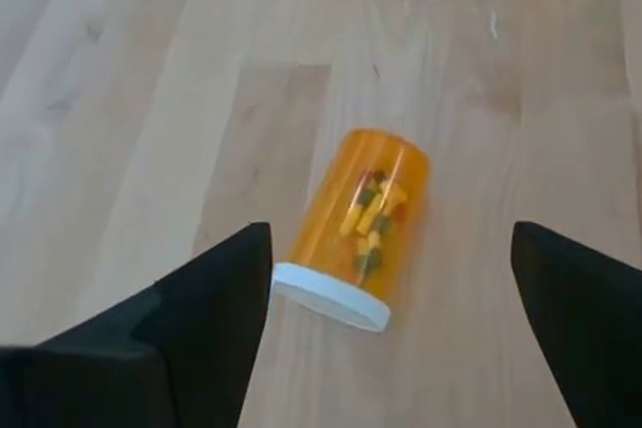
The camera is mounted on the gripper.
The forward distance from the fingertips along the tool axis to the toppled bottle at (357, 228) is 0.062 meters.
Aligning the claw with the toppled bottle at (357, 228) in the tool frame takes 0.008 meters to the left and 0.028 meters down.
